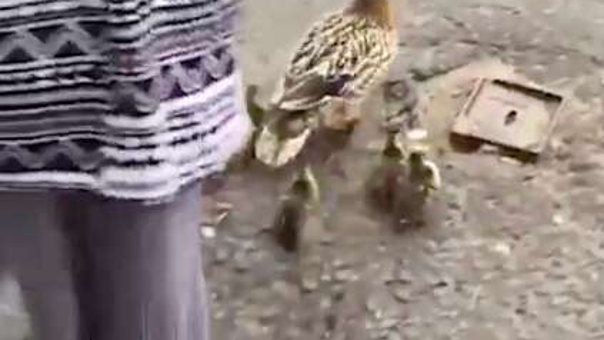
(1) So how far away from us is the rusty metal plate in this picture, in m? No need to be exact. Leave out the unit.
Solution: 4.8
